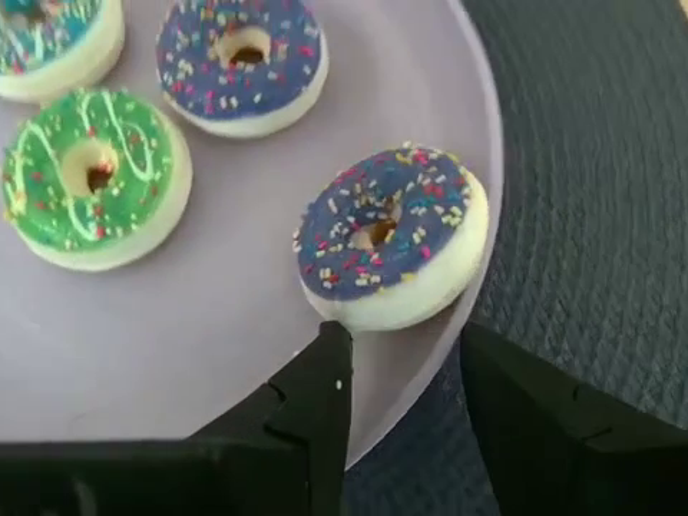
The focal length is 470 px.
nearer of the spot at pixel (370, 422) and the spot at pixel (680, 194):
spot at pixel (370, 422)
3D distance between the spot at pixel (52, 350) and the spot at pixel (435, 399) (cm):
10.6
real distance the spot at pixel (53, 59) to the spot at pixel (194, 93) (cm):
4.6
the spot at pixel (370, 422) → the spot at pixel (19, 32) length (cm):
15.5
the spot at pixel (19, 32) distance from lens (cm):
14.6
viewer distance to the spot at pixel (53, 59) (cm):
14.4
